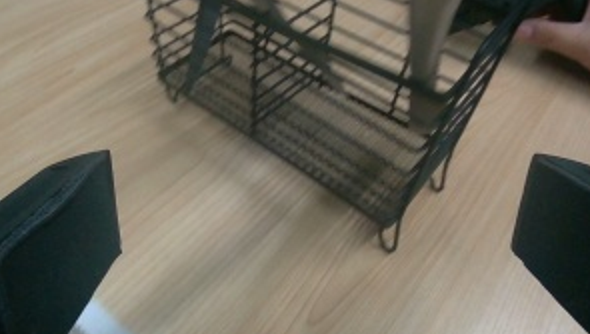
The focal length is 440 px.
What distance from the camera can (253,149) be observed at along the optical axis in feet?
1.037

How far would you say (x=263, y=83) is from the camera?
14.05 inches

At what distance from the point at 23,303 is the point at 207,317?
0.188 metres

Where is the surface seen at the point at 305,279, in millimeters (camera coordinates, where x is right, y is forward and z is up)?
(5, 256, -65)

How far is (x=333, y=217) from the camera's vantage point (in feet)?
0.931

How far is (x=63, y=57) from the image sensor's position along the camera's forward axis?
0.368m

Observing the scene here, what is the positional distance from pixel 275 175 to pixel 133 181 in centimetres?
9.7

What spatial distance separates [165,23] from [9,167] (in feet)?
0.643

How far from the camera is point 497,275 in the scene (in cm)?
26.6

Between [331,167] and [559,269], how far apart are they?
8.87 inches

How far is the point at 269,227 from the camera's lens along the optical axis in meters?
0.276

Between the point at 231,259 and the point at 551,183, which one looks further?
the point at 231,259

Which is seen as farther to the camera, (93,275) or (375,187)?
(375,187)

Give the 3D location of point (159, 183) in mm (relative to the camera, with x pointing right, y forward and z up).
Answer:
(-93, 292, -11)

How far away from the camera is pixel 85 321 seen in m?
0.231

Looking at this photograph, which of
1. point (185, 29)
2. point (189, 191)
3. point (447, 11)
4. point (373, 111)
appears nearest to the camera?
point (447, 11)

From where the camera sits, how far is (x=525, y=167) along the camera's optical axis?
321mm

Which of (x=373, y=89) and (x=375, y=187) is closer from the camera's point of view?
(x=375, y=187)

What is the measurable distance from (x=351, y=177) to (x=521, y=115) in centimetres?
16.0

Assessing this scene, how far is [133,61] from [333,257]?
0.798 ft

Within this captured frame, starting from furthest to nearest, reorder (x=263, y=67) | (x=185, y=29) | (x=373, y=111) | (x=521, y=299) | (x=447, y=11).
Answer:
(x=185, y=29) → (x=263, y=67) → (x=373, y=111) → (x=521, y=299) → (x=447, y=11)

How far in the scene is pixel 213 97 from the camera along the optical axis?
1.137 feet

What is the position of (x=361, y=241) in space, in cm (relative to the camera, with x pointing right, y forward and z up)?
(4.1, 27.4, -4.6)
